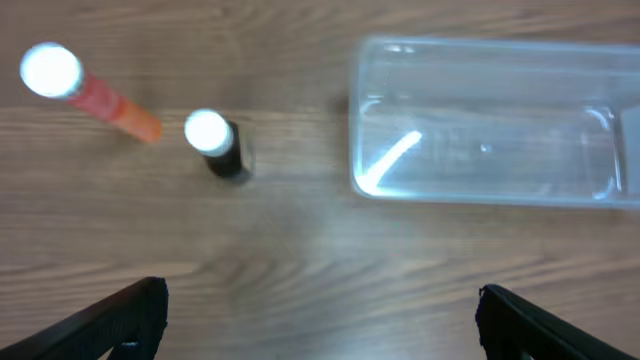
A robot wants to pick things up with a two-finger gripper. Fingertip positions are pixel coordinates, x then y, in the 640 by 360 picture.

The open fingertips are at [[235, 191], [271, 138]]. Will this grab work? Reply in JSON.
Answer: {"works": false, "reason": "misses"}

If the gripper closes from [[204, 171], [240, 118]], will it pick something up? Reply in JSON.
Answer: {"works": true}

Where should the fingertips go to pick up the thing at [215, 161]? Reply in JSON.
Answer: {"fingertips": [[185, 167], [248, 114]]}

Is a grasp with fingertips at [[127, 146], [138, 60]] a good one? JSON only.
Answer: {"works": false, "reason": "misses"}

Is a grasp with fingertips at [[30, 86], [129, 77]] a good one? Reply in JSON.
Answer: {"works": true}

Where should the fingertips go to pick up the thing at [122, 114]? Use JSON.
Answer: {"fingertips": [[57, 119], [103, 58]]}

